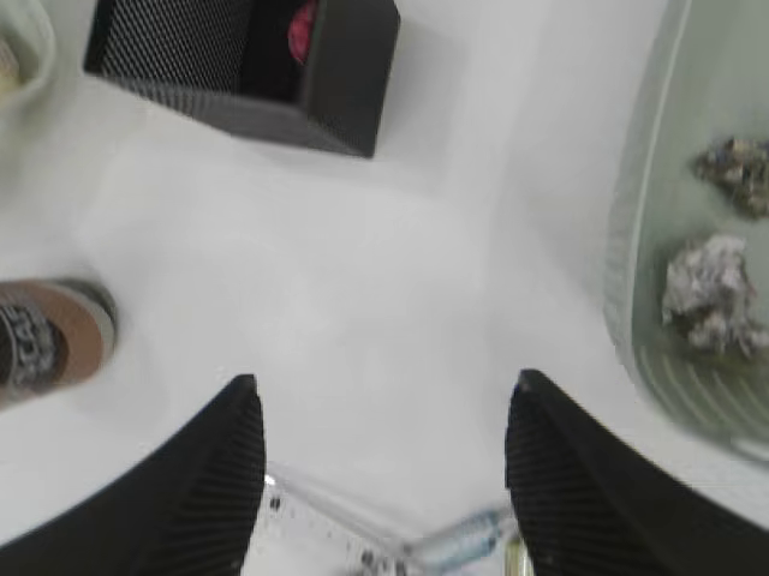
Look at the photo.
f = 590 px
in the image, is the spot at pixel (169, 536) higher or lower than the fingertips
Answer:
Lower
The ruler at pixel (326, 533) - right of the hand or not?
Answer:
No
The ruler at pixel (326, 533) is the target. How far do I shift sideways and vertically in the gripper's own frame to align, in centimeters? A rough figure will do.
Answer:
left by 2, down by 16
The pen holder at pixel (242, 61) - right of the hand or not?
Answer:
No
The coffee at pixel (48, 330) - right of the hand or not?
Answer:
No
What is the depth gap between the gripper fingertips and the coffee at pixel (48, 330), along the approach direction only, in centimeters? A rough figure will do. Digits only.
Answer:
12
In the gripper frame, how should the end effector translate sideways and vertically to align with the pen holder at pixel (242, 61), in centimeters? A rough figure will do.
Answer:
left by 6, up by 4
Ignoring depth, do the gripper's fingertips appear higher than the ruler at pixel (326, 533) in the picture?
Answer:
Yes
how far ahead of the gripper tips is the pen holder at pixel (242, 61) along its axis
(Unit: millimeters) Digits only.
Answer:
198
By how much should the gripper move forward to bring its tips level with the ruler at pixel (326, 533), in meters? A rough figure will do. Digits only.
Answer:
0.10
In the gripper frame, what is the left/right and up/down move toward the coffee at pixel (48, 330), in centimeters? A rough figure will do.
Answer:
left by 14, down by 6
